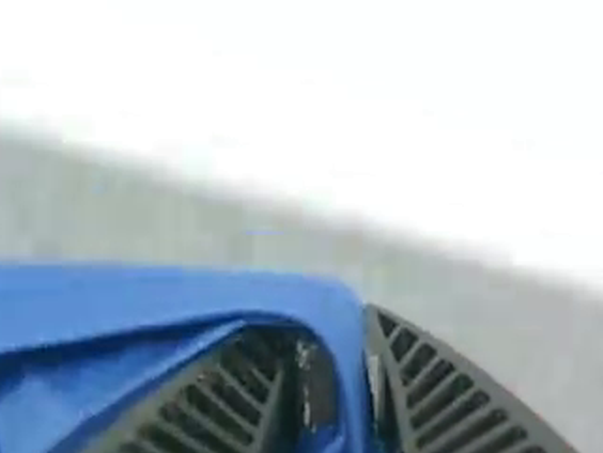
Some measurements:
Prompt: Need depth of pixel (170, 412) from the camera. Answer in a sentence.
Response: In camera coordinates, pixel (170, 412) has a depth of 102 millimeters.

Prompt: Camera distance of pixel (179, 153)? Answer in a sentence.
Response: The distance between the lens and pixel (179, 153) is 564 millimeters.

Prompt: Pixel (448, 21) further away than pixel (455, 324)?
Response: No

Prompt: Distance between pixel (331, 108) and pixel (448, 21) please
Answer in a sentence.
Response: In the real scene, pixel (331, 108) and pixel (448, 21) are separated by 94 millimeters, point to point.

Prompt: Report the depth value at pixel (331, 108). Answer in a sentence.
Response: The depth of pixel (331, 108) is 532 millimeters.

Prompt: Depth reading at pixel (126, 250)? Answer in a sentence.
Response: Pixel (126, 250) appears at a camera distance of 530 millimeters.

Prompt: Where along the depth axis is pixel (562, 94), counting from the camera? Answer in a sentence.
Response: In this image, the depth of pixel (562, 94) is roughly 512 millimeters.

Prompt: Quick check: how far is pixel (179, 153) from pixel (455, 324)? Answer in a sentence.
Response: In the real scene, pixel (179, 153) and pixel (455, 324) are separated by 216 millimeters, point to point.

